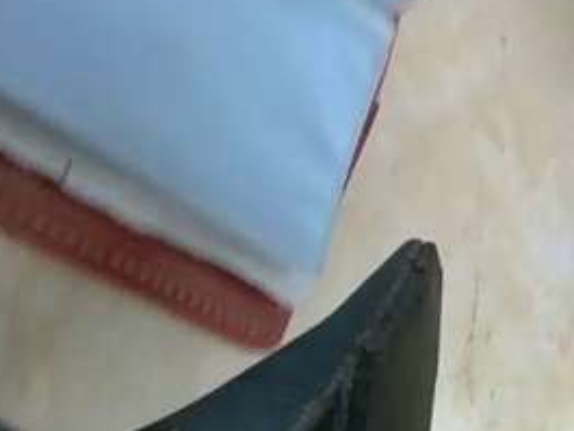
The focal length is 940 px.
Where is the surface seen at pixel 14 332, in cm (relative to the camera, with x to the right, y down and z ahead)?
(-4.0, 1.7, 16.0)

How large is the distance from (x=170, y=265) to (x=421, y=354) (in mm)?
57

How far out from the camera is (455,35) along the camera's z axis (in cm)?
23.4

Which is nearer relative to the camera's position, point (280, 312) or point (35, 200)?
point (35, 200)

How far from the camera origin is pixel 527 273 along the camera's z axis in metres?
0.257

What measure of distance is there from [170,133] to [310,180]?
0.032 m

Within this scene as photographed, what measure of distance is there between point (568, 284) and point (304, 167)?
122 millimetres

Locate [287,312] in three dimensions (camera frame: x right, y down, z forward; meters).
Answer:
(0.001, 0.019, 0.191)

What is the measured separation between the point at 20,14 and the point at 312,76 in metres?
0.057

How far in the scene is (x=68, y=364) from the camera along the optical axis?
0.166 metres

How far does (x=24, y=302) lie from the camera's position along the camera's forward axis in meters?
0.161

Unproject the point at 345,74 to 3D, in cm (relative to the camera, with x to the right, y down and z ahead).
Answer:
(1.2, -2.8, 19.1)

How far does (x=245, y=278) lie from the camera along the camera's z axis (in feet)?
0.588

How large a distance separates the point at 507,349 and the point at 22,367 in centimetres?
13.3

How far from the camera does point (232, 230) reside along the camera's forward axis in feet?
0.565

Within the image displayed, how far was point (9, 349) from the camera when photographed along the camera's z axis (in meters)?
0.160

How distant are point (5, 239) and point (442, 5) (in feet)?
0.395

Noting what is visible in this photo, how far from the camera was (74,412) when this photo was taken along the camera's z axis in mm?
167

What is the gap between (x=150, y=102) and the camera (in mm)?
161
